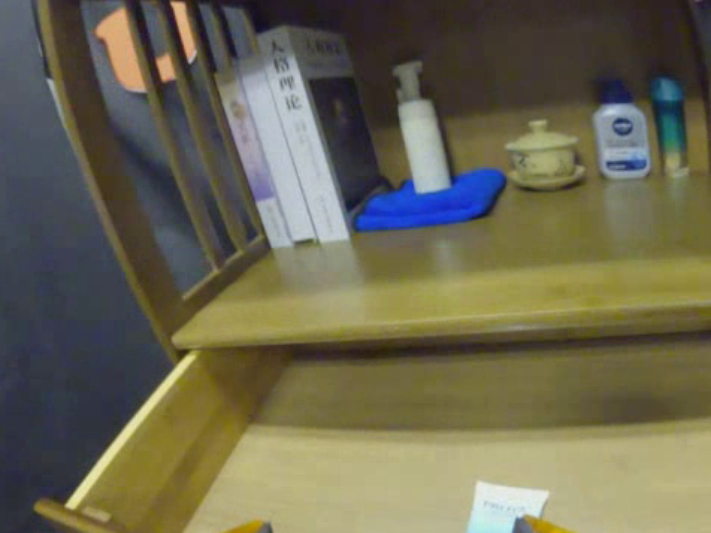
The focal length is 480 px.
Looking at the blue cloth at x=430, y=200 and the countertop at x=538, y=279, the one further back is the blue cloth.
